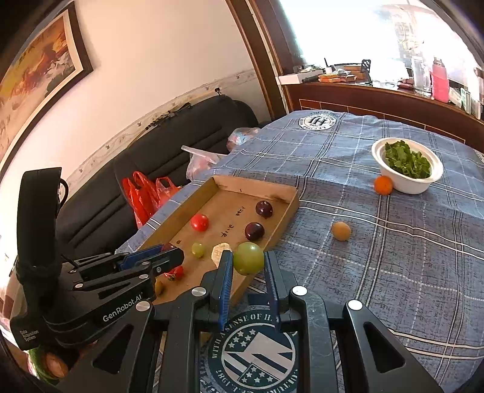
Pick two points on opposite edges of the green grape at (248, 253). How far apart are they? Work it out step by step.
Real span ≈ 2.2 cm
Edge pixels: (248, 242), (248, 274)
Span in pixels = 274 − 242 = 32 px
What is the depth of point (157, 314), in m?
0.06
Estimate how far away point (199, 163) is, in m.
0.99
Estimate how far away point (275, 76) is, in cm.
117.7
